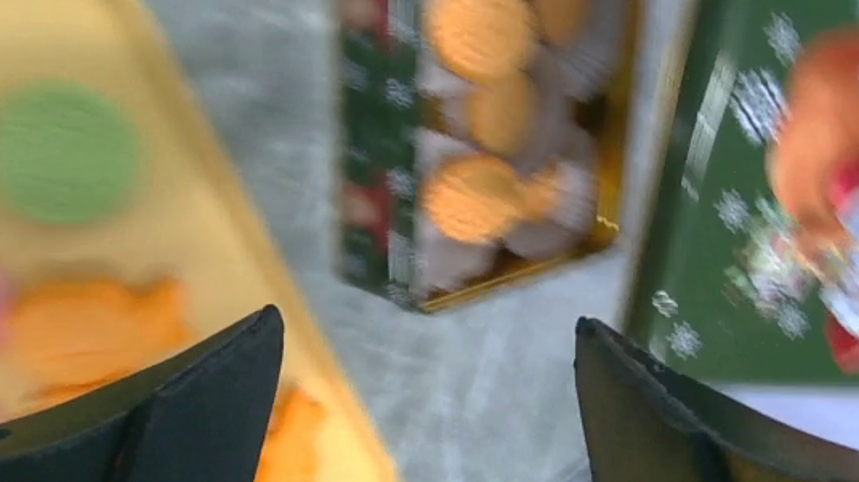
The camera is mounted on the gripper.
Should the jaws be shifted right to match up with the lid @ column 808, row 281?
yes
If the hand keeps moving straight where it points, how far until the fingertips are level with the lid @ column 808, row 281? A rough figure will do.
0.04m
